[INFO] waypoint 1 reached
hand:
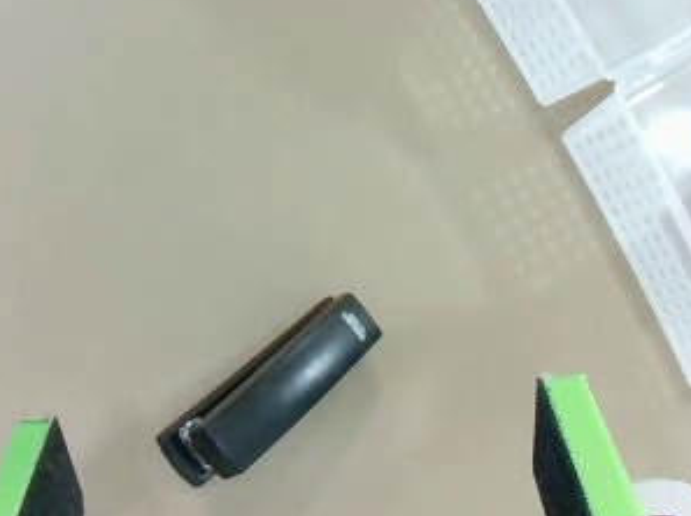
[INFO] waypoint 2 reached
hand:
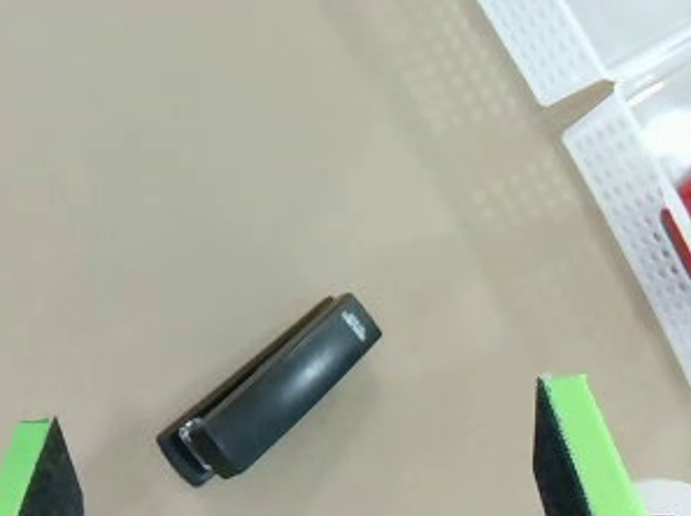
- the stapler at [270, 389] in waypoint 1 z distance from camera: 37.8 cm
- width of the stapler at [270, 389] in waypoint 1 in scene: 3.6 cm
